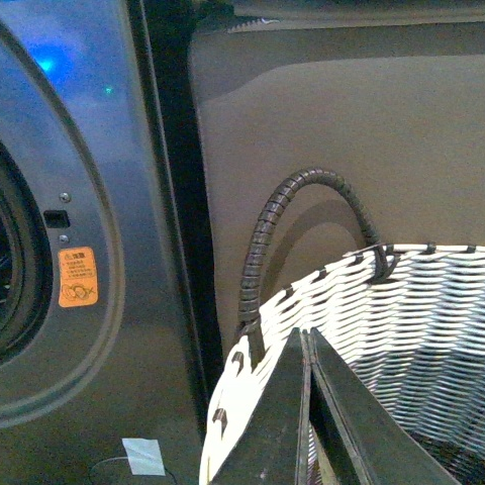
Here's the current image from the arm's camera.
* **remaining gripper advance to the basket at (443, 333) (cm):** 20.7
* **the basket at (443, 333) side relative to gripper (left/right):** right
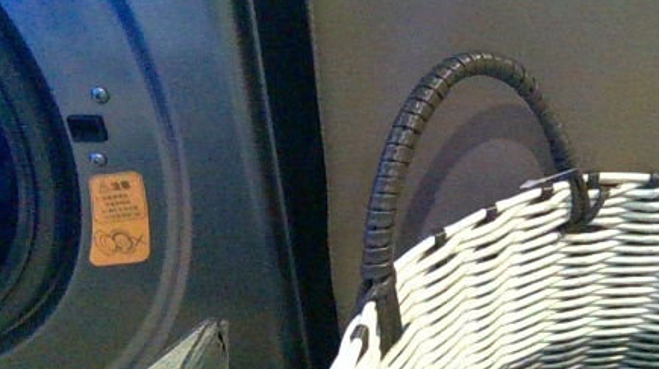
* **remaining gripper advance to the basket at (562, 277) (cm):** 19.9
* **the basket at (562, 277) side relative to gripper (left/right):** right
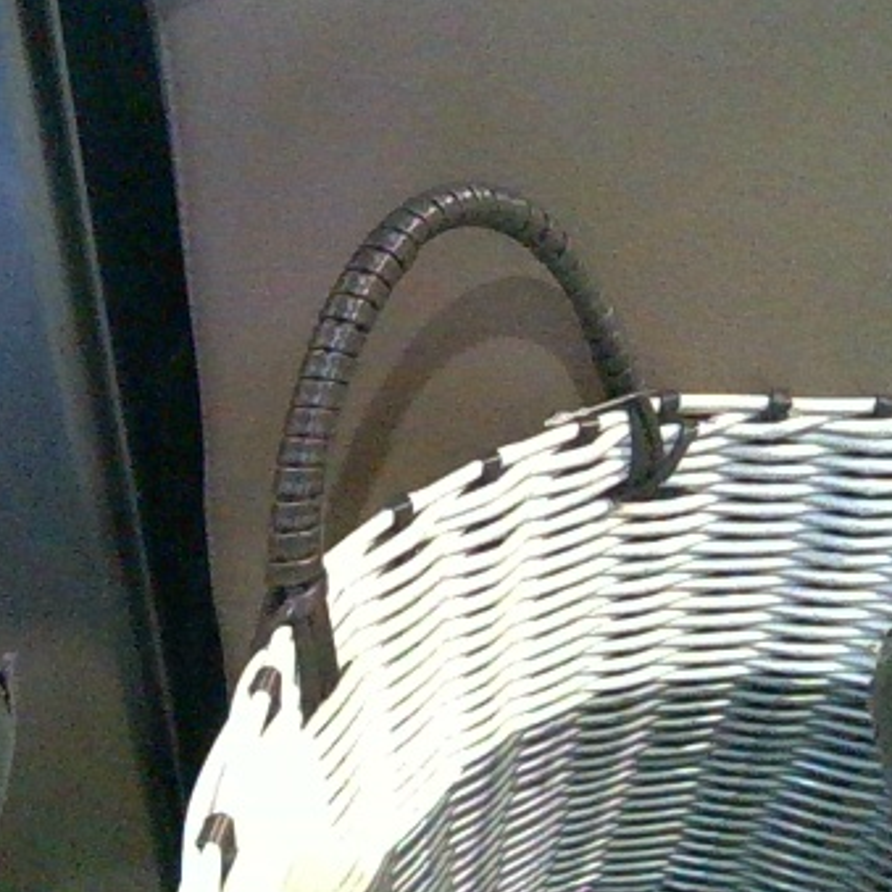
* **remaining gripper advance to the woven basket at (540, 577) (cm):** 18.4
* **the woven basket at (540, 577) side relative to gripper (left/right):** right
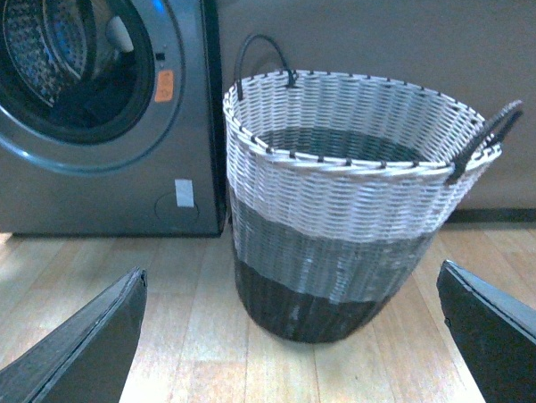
* **remaining gripper advance to the woven basket at (344, 205) (cm):** 32.9
* **the woven basket at (344, 205) side relative to gripper (left/right):** right
